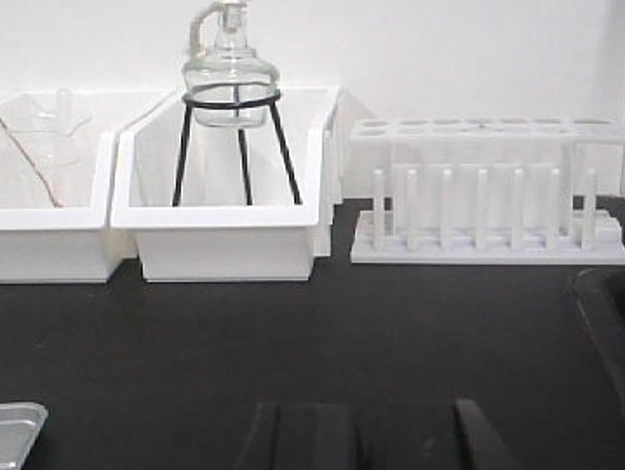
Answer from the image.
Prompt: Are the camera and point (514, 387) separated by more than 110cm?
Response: No.

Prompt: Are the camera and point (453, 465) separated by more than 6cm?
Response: Yes.

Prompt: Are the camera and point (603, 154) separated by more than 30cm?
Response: Yes.

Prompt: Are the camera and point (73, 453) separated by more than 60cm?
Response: No.

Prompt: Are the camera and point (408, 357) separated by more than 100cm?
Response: No.

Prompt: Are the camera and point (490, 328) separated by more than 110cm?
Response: No.

